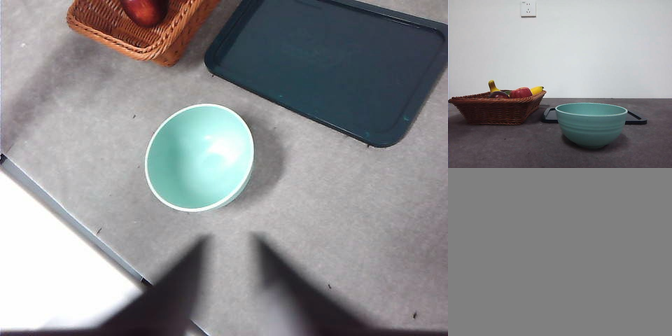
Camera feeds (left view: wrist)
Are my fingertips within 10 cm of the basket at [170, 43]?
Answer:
No.
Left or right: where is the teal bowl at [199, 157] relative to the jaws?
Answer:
left
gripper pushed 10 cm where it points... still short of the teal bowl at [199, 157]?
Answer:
Yes.
